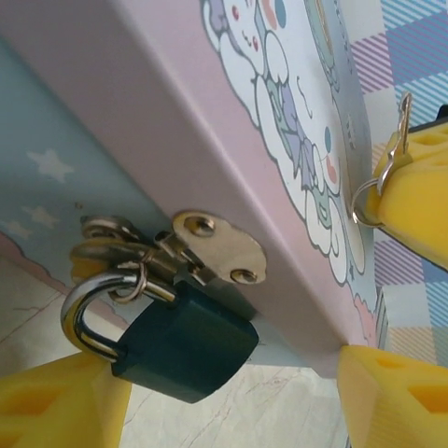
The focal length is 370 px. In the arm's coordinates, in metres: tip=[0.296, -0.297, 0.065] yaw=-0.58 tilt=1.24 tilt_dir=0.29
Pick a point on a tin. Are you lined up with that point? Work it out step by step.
Tin: pixel (106, 111)
Going straight down, the gripper lands at: (101, 364)
Offset right in the image ≈ -0.061 m
Offset up in the image ≈ 0.031 m
Image right, in the arm's axes = (cos(yaw), sin(yaw)) = (cos(-0.58), sin(-0.58)) = (0.836, -0.548)
Image up, in the arm's axes = (-sin(yaw), cos(yaw)) = (0.548, 0.836)
Move = offset right × image right + offset up × image up = -0.061 × (0.836, -0.548) + 0.031 × (0.548, 0.836) = (-0.034, 0.059) m
Target = tip + move = (0.296, -0.297) + (-0.034, 0.059) = (0.262, -0.238) m
Length of the move = √((-0.034)² + 0.059²) = 0.068 m
Lined up (within 0.02 m)? 0.068 ≥ 0.02, so no
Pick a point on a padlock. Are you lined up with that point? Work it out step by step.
Padlock: pixel (183, 342)
Going straight down, the gripper lands at: (101, 364)
Offset right in the image ≈ -0.024 m, after correcting for the viewing angle (in raw pixels, the point is right of the landing spot)
Offset up in the image ≈ 0.004 m
Image right, in the arm's axes = (cos(yaw), sin(yaw)) = (cos(-0.58), sin(-0.58)) = (0.836, -0.548)
Image up, in the arm's axes = (-sin(yaw), cos(yaw)) = (0.548, 0.836)
Move = offset right × image right + offset up × image up = -0.024 × (0.836, -0.548) + 0.004 × (0.548, 0.836) = (-0.018, 0.016) m
Target = tip + move = (0.296, -0.297) + (-0.018, 0.016) = (0.278, -0.281) m
Length of the move = √((-0.018)² + 0.016²) = 0.024 m
Lined up (within 0.02 m)? 0.024 ≥ 0.02, so no
